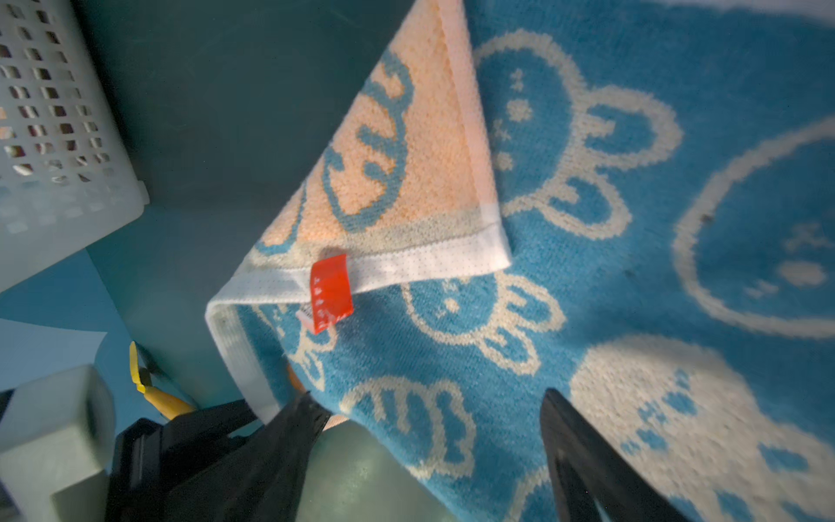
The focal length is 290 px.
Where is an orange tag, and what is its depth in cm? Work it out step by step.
Position in the image: (332, 301)
Endpoints: (311, 295), (350, 292)
Apparent size = sqrt((350 - 311)**2 + (295 - 292)**2) = 39 px
Real size ~ 1.5 cm
Depth = focal length * real size / apparent size = 290 * 1.5 / 39 = 11.2 cm
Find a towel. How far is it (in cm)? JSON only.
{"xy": [656, 115], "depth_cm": 7.3}
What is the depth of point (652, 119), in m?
0.074
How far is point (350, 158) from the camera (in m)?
0.110
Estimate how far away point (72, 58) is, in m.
0.201
